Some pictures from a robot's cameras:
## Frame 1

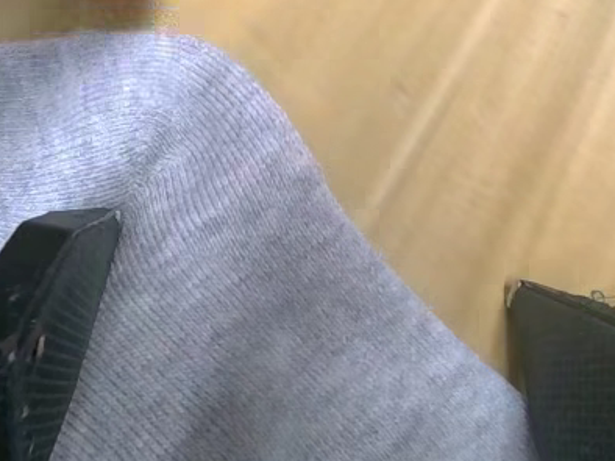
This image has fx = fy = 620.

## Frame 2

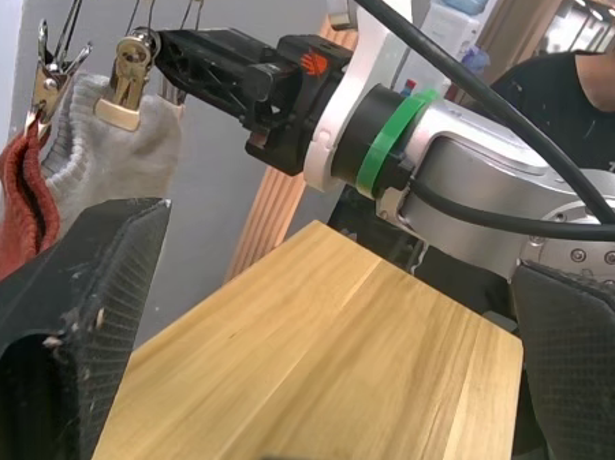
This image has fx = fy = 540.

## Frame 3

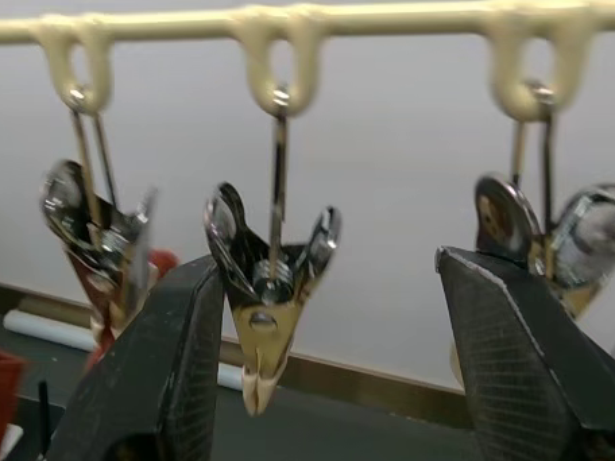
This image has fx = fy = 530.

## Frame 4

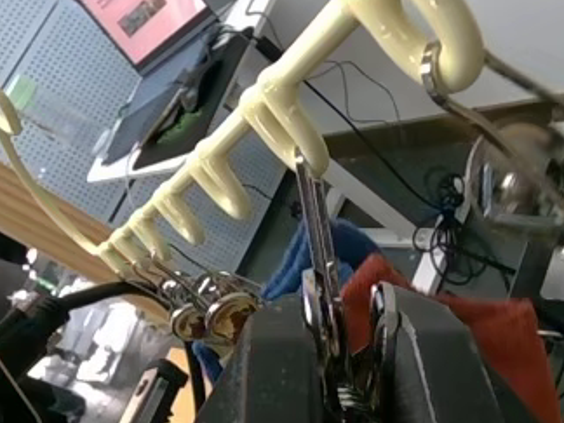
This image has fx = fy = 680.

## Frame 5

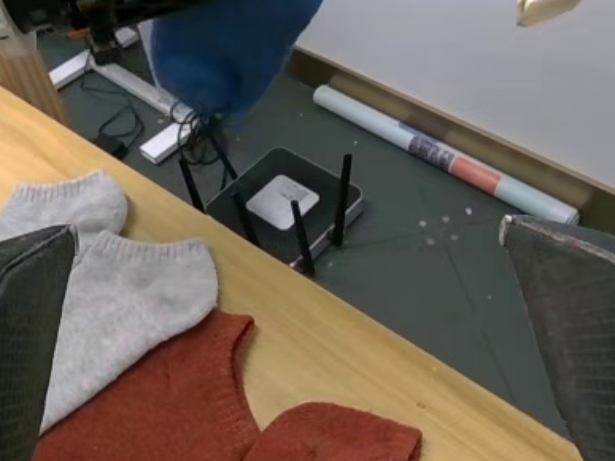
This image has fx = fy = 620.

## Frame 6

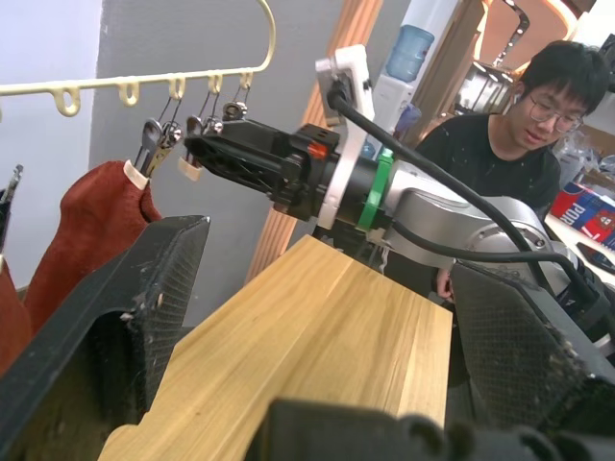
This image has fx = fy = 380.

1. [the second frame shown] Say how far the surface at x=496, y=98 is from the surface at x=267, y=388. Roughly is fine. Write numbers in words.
three hundred forty-four millimetres
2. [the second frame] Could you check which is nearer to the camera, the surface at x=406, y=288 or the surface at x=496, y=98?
the surface at x=496, y=98
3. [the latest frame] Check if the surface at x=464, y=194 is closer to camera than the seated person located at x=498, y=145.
yes
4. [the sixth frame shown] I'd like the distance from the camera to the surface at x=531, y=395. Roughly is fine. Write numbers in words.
seventy millimetres
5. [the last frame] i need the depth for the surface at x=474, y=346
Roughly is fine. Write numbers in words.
ninety-one millimetres
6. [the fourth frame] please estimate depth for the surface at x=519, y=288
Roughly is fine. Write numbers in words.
one thousand one hundred sixty-five millimetres
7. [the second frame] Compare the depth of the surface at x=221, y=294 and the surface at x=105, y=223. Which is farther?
the surface at x=221, y=294
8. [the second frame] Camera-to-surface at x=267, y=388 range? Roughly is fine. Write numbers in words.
four hundred sixty-six millimetres
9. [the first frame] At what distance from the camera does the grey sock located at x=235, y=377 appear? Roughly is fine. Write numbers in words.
ninety millimetres
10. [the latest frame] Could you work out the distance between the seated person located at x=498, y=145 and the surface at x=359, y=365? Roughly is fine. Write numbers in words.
six hundred ninety-nine millimetres
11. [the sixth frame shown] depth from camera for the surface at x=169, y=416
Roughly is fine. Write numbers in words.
three hundred seventy millimetres
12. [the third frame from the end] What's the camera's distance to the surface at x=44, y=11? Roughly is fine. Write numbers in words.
one thousand six hundred seventy-two millimetres
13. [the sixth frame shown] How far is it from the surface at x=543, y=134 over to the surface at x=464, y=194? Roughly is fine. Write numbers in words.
eight hundred eighteen millimetres
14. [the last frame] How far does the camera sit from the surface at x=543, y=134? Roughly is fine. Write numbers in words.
eight hundred fifty-six millimetres
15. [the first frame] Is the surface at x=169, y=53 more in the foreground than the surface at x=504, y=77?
yes
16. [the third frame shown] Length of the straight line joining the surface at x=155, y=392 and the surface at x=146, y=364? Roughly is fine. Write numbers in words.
five millimetres
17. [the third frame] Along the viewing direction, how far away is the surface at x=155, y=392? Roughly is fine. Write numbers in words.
sixty-three millimetres
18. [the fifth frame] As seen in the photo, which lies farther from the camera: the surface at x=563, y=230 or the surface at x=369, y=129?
the surface at x=369, y=129
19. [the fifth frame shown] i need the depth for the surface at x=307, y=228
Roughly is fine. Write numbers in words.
one thousand one hundred fifty-three millimetres
